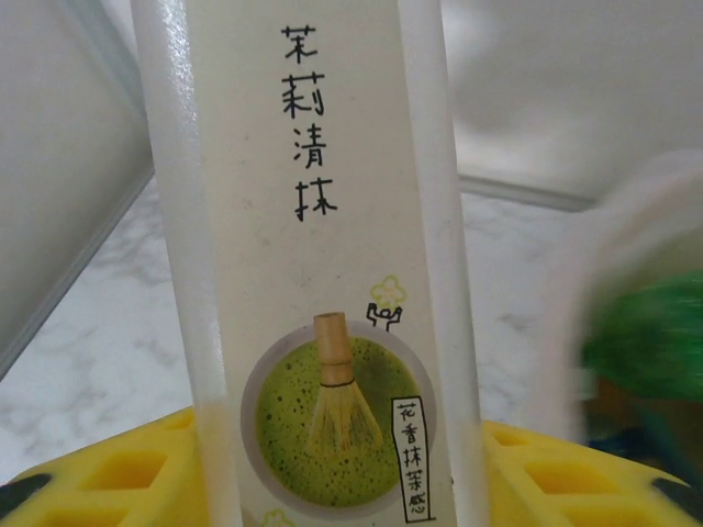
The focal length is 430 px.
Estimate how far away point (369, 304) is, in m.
0.074
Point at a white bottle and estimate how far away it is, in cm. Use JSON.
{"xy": [299, 112], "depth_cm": 7.4}
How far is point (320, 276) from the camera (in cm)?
7.4
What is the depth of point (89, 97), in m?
0.635
